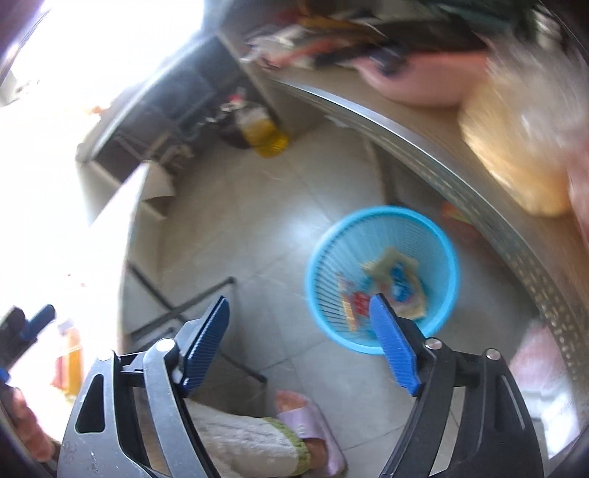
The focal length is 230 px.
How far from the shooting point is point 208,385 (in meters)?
0.637

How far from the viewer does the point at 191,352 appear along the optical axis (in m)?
0.069

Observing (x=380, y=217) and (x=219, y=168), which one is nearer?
(x=380, y=217)

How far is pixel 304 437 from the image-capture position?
1.216 ft

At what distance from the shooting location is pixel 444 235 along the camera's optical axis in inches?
12.92

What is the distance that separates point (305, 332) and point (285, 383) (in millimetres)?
161

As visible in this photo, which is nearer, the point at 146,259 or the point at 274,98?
the point at 274,98

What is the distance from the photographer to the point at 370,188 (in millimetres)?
683

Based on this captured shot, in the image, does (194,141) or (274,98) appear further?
(194,141)

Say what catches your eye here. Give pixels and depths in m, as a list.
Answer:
- lilac slipper [313,422]: 0.411 m

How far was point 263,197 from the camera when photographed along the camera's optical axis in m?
0.904

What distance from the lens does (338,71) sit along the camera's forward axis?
1.444 feet

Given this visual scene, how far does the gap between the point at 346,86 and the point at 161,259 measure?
122.3 centimetres

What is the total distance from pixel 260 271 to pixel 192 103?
1.144 m

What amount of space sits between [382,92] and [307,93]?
10.76 inches

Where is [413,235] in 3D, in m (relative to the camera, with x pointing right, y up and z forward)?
(0.221, 0.018, 0.400)

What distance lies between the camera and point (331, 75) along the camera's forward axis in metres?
0.444

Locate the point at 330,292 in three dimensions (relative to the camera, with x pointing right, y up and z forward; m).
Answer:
(0.058, -0.091, 0.424)
